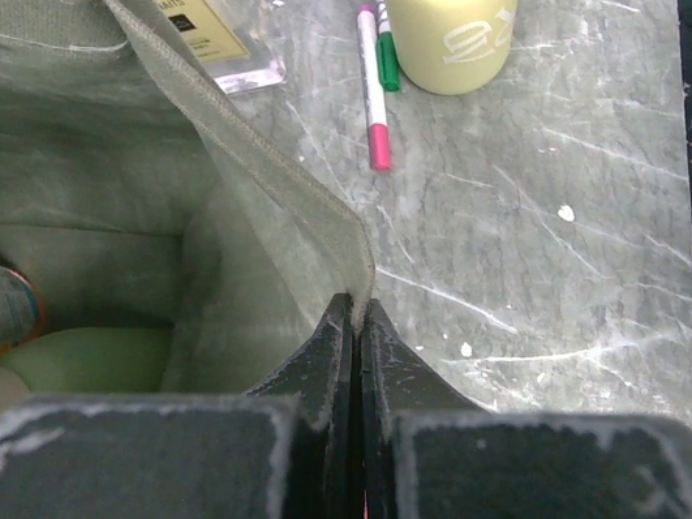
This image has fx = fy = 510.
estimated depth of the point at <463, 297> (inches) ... 12.7
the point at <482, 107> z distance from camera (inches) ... 13.3
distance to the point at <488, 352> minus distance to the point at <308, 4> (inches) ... -2.6
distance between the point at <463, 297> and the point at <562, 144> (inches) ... 4.7
